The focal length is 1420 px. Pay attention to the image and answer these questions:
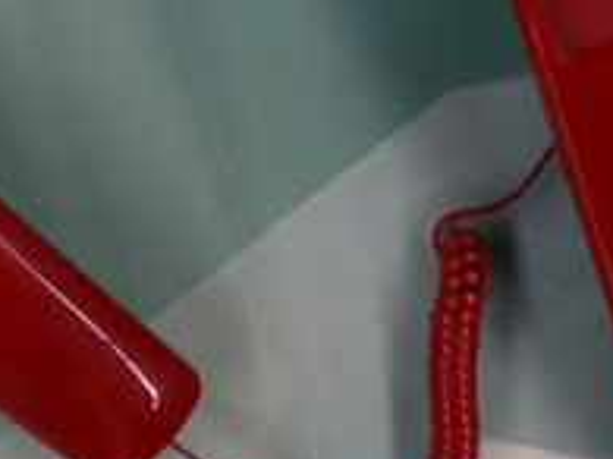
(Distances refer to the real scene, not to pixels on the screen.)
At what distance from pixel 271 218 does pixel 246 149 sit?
0.022 metres

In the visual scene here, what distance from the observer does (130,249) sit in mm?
428

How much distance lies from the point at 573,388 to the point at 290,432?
0.089m

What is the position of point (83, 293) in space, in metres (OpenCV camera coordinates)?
(-0.064, 0.018, 0.405)

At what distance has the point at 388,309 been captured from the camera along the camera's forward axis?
43.3cm

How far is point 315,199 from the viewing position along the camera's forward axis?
0.428 m

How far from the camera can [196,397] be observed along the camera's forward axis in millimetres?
417

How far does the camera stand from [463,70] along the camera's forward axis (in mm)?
426

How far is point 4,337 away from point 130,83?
3.29 inches

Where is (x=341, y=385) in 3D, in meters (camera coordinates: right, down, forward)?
(0.011, 0.048, 0.435)

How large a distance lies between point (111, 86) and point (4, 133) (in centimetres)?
3.5

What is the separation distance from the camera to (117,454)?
16.34 inches

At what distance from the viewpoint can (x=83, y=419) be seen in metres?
0.411

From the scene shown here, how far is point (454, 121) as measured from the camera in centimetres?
42.7

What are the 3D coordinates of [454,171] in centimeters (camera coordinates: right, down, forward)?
(4.4, -1.7, 42.9)

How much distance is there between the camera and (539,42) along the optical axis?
379 mm

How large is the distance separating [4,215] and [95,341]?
44 millimetres
